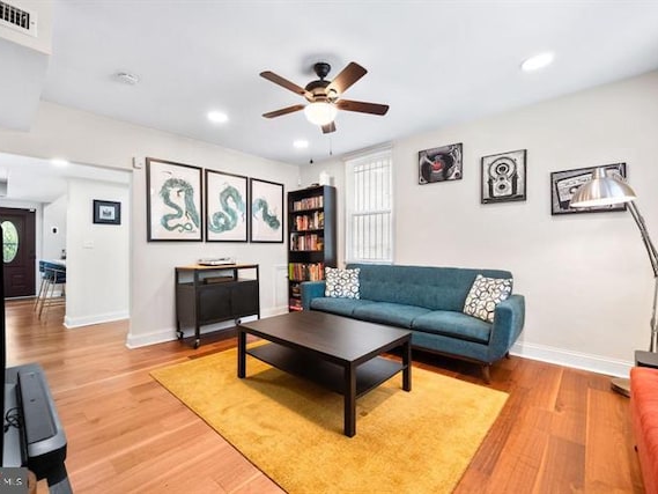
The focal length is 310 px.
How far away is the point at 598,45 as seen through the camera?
222 centimetres

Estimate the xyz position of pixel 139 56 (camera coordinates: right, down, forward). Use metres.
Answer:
(-1.36, -1.36, 2.17)

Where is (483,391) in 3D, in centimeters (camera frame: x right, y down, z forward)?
(118, 110, 242)

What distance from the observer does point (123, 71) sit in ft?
7.69

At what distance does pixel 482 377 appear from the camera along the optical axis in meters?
2.68

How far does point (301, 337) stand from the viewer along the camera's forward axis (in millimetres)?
2276

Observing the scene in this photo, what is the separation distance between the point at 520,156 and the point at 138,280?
4245 mm

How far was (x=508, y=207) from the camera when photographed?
10.7ft

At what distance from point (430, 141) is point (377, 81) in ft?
4.73

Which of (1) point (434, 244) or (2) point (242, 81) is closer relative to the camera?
(2) point (242, 81)

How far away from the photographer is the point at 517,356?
10.5 feet

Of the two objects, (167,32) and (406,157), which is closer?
(167,32)

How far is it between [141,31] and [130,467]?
2534 millimetres

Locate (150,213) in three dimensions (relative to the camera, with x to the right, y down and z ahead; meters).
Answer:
(-2.05, -0.38, 3.48)

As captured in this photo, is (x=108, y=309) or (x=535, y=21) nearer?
(x=535, y=21)

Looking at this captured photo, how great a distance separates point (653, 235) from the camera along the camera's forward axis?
260cm

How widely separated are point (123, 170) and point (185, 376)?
2326mm

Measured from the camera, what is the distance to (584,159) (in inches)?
113

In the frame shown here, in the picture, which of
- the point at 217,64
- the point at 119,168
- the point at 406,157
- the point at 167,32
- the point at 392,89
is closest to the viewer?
the point at 167,32

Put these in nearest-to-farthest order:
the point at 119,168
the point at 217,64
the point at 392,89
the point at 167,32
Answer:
the point at 167,32 < the point at 217,64 < the point at 392,89 < the point at 119,168

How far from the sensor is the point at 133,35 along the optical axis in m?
1.96

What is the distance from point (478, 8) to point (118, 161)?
3467 mm

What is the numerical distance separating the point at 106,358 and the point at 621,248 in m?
4.81
